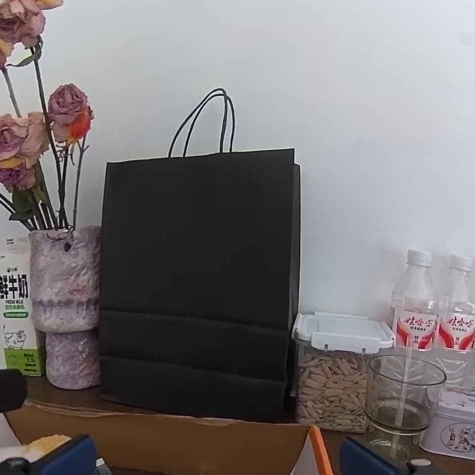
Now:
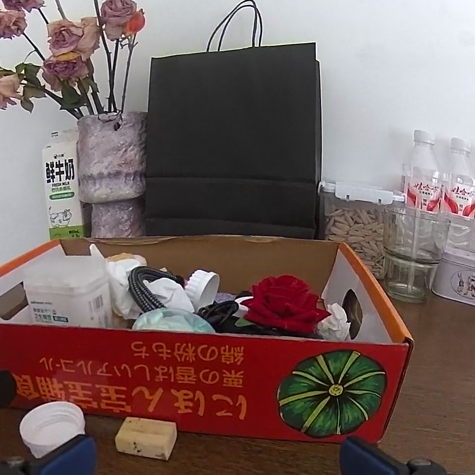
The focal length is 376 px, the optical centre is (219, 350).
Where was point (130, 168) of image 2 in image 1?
[83, 295]
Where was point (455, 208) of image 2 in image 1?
[451, 341]
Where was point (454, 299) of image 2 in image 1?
[443, 454]
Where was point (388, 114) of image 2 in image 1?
[377, 229]
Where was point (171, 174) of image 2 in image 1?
[126, 309]
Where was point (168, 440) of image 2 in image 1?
out of view
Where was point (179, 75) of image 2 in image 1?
[137, 186]
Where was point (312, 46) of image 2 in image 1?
[290, 152]
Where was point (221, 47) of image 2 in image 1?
[187, 149]
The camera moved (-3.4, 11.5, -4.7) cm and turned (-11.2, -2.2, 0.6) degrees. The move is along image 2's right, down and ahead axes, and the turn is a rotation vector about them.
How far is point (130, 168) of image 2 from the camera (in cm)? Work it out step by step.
Same point in image 1: (83, 295)
Lens distortion: too large to triangulate
Depth: about 52.8 cm
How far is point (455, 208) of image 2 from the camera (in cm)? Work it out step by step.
Same point in image 1: (451, 341)
Lens distortion: too large to triangulate
Depth: about 44.5 cm
